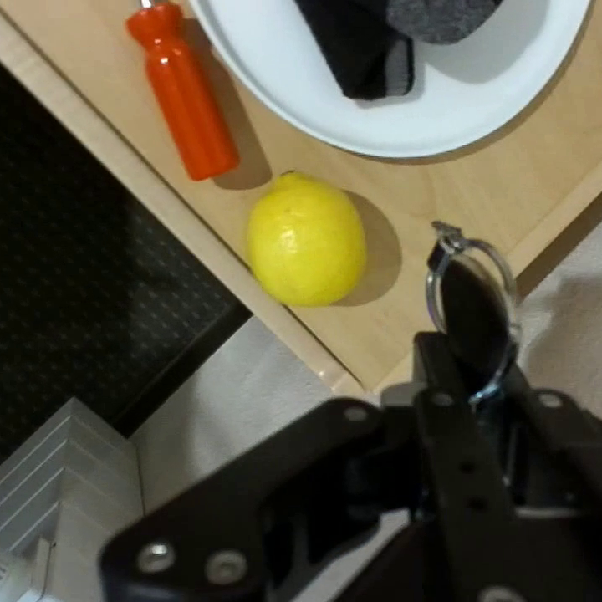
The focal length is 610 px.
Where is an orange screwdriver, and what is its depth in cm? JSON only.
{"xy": [188, 100], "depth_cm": 31.1}
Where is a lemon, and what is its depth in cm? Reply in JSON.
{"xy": [307, 241], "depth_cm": 32.1}
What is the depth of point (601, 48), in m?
0.417
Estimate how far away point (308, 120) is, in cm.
35.3
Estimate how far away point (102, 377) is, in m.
1.093
